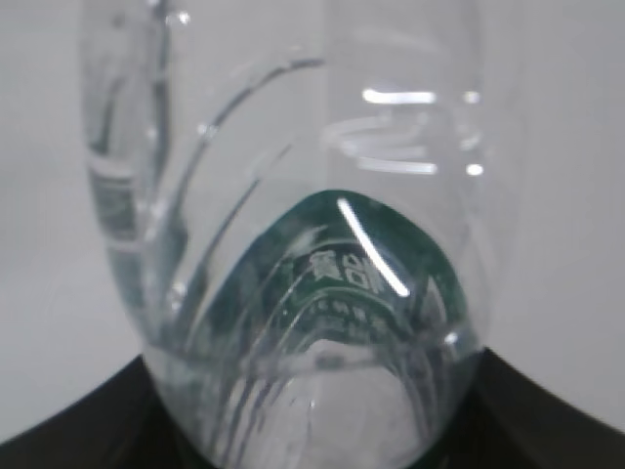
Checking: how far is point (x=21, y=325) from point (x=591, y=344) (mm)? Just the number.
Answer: 354
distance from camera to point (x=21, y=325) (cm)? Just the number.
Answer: 30.7
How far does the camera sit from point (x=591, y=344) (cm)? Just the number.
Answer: 29.4
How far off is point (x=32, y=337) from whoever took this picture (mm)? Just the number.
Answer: 309
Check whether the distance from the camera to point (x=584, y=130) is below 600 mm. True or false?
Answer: True
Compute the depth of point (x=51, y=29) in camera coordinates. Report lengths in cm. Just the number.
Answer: 30.6
